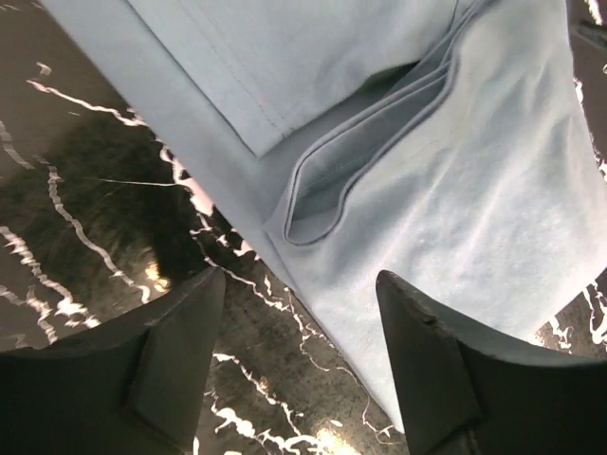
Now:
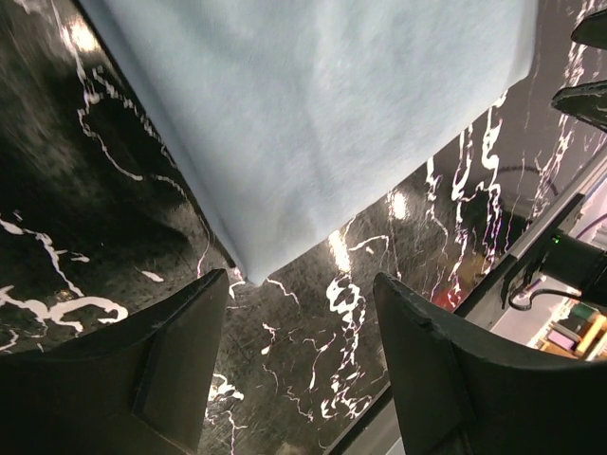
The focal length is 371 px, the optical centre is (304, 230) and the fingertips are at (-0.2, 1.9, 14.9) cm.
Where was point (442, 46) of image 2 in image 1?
[518, 265]
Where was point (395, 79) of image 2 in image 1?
[483, 293]
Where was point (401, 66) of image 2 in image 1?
[486, 285]
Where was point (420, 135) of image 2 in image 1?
[516, 322]
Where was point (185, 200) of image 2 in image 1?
[352, 378]
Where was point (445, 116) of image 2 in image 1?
[536, 307]
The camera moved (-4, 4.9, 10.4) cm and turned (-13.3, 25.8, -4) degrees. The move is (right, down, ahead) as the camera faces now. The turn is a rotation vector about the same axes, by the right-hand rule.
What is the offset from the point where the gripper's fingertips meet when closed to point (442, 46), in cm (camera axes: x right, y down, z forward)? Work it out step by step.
Same point in image 1: (518, 265)
Lens distortion: small
With the camera's turn undone = (518, 265) rotated by (13.3, -25.8, 4) degrees = (331, 186)
Shift in y = 186 - 46 = 140 px
Pixels from centre = 186 - 230 = -44 px
Depth = (focal length * move down - pixels from centre * move ahead) / shift = (371 * 4.9 - (-44) * 10.4) / 140 = (1817.9 - (-457.6)) / 140 = 2275.5 / 140 = 16.3 cm
Right of the camera = (x - centre x) * depth / focal length = (442 - 304) * 16.3 / 371 = 6.1 cm
Down from the camera = (y - centre y) * depth / focal length = (46 - 230) * 16.3 / 371 = -8.1 cm
From the fingertips = (right, down, depth) - fingertips = (6.1, -8.1, 16.3) - (-0.2, 1.9, 14.9) = (6.3, -10.0, 1.4) cm
Would the fingertips close on that exact spot? no
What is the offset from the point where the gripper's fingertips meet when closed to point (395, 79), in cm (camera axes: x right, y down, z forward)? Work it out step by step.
Same point in image 1: (483, 293)
Lens distortion: small
With the camera's turn undone = (483, 293) rotated by (13.3, -25.8, 4) degrees = (301, 208)
Shift in y = 208 - 79 = 129 px
Pixels from centre = 208 - 230 = -22 px
Depth = (focal length * move down - pixels from centre * move ahead) / shift = (371 * 4.9 - (-22) * 10.4) / 129 = (1817.9 - (-228.8)) / 129 = 2046.7 / 129 = 15.9 cm
Right of the camera = (x - centre x) * depth / focal length = (395 - 304) * 15.9 / 371 = 3.9 cm
Down from the camera = (y - centre y) * depth / focal length = (79 - 230) * 15.9 / 371 = -6.5 cm
From the fingertips = (right, down, depth) - fingertips = (3.9, -6.5, 15.9) - (-0.2, 1.9, 14.9) = (4.1, -8.4, 1.0) cm
Would the fingertips close on that exact spot? no
